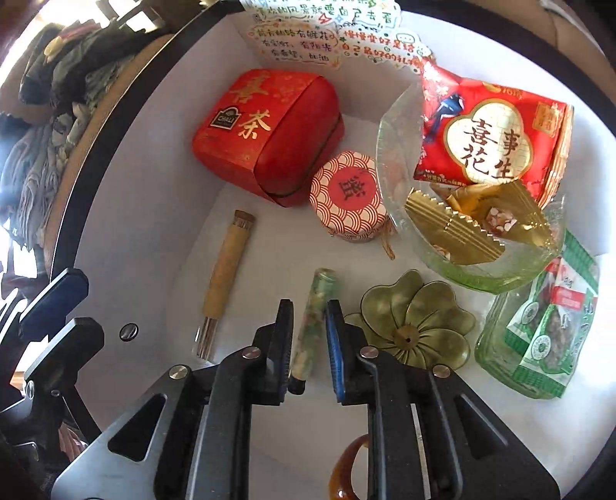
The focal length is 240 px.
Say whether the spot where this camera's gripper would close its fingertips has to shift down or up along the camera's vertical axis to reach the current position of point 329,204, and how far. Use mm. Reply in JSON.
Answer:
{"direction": "up", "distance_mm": 58}

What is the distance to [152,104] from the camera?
9.5 centimetres

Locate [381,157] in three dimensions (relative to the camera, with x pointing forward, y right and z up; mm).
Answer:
(79, 27, 33)

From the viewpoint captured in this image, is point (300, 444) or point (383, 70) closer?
point (383, 70)

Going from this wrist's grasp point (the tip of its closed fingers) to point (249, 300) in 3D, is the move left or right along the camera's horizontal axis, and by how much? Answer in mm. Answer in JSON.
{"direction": "left", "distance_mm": 42}

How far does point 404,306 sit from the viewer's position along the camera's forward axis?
0.429 ft

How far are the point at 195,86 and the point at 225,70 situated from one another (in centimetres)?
2.5

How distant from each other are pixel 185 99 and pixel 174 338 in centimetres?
18.9

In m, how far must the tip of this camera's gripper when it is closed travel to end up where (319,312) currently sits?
0.010

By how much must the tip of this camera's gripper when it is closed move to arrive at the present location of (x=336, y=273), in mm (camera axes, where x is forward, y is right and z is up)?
(17, 17, 21)

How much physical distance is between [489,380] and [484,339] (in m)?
0.041

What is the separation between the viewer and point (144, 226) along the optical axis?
0.435 ft

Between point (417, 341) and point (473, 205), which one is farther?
point (417, 341)

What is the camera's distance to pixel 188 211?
6.39 inches

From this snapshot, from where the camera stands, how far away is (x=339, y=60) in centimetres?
10.8

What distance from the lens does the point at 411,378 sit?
67 mm

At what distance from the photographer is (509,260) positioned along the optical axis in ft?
0.206

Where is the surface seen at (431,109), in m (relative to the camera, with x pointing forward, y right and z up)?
(0.075, 0.051, 0.056)

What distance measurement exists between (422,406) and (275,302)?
4.53 inches

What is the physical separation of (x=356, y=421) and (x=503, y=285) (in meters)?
0.127

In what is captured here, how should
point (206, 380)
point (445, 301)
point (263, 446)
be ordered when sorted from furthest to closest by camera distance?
point (263, 446)
point (445, 301)
point (206, 380)

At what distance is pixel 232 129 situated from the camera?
114mm

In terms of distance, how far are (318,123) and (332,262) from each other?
8.4 cm

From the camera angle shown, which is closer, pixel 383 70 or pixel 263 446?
pixel 383 70

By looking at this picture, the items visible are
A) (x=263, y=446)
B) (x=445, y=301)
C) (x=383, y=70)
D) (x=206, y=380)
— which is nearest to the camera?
(x=206, y=380)

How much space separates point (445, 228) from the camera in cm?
7.1

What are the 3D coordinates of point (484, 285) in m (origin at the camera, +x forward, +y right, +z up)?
(0.066, 0.063, -0.013)
